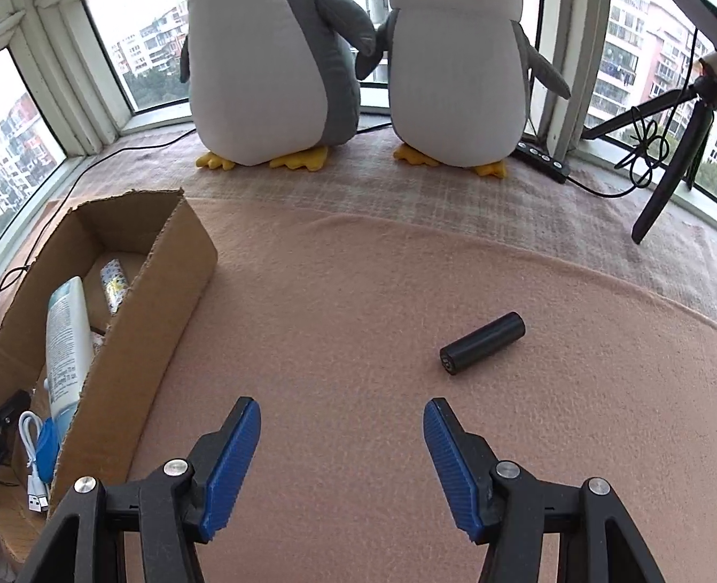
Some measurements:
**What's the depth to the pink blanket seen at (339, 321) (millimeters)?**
200 millimeters

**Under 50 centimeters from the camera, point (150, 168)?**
Yes

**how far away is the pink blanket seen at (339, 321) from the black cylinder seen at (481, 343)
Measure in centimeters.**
8.4 centimeters

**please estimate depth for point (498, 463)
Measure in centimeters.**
7.3 centimeters

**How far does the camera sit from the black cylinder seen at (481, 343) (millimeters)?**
170 millimeters

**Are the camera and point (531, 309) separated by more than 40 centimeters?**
No

